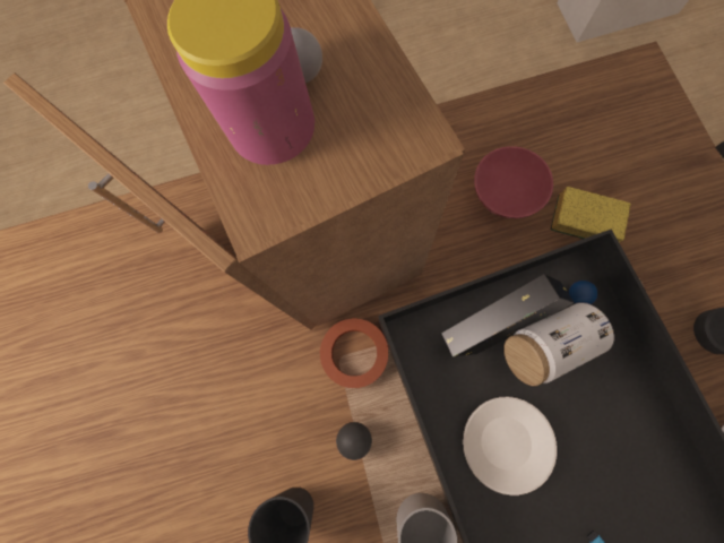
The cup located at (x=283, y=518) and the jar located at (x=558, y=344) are 497mm apart.
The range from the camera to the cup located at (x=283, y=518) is 683mm.
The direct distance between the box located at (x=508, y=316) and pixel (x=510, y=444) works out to 229mm.
